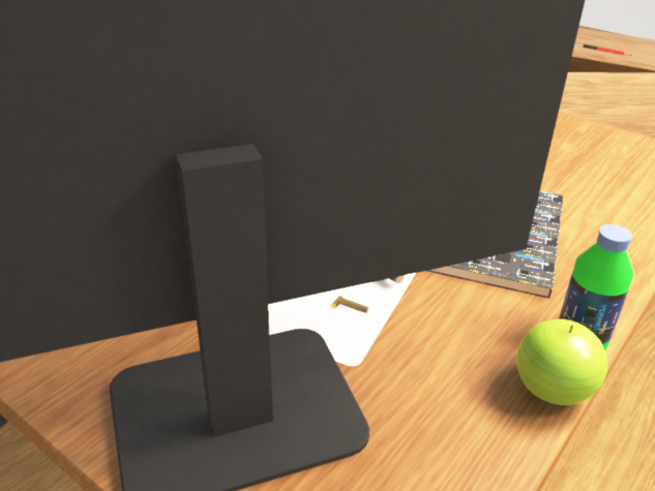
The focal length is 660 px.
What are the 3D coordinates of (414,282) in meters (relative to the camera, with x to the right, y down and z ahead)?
(0.106, 0.045, 0.797)

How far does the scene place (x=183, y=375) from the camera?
0.651 meters

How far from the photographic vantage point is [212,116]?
0.450m

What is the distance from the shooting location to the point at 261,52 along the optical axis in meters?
0.437

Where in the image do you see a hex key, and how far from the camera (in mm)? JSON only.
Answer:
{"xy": [350, 304], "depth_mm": 752}

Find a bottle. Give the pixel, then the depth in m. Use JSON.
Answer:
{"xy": [600, 283], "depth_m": 0.647}

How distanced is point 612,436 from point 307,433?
4.735ft

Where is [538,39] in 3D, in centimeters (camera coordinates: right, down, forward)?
(16.4, -16.0, 50.8)

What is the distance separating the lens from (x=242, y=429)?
0.598 meters

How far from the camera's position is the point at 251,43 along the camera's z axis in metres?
0.432

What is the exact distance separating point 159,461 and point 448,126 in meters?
0.373

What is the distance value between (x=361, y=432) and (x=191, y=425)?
15.5 centimetres

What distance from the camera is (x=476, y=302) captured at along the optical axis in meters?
0.769

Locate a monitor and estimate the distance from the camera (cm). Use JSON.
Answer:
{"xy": [161, 132], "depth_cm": 44.5}

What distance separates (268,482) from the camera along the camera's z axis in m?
0.565

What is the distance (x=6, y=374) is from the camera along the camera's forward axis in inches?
26.06

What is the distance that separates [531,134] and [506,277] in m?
0.265
